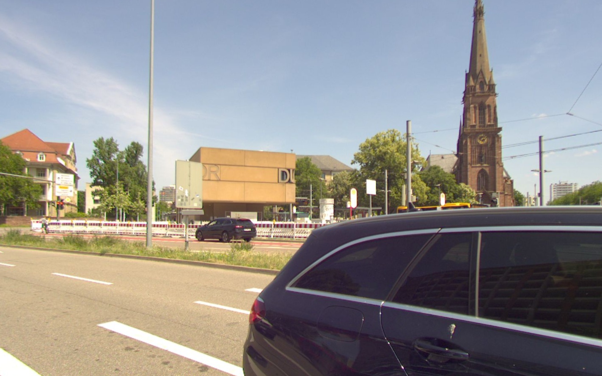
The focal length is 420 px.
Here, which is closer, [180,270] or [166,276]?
[166,276]

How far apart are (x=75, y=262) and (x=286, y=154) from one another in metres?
28.2

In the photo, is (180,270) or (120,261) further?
(120,261)

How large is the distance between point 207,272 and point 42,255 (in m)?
10.2

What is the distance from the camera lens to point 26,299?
7.51m

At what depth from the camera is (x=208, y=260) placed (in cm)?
1259

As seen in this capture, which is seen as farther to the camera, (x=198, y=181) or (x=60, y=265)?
(x=198, y=181)

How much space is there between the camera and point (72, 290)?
8.50 m

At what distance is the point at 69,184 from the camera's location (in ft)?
148

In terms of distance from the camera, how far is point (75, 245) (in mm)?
20019

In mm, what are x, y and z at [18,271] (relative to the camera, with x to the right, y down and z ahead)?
(-7883, 2262, 11584)

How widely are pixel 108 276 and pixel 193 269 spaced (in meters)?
2.13

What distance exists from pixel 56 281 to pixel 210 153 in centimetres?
2881

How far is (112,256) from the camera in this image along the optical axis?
48.8 feet

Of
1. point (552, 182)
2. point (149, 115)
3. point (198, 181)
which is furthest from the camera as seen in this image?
point (149, 115)

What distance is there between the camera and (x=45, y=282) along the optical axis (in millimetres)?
9589

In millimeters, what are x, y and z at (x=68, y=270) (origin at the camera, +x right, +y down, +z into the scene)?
(-6441, 2226, 11510)

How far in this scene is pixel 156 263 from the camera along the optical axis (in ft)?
42.7

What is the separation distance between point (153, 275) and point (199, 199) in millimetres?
5265

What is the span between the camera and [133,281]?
9554 mm

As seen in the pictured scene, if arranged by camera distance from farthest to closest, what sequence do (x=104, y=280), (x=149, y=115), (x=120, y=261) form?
1. (x=149, y=115)
2. (x=120, y=261)
3. (x=104, y=280)

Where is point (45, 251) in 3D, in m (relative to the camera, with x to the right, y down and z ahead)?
(-11.17, 2.66, 18.19)

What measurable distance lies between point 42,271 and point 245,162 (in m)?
28.1
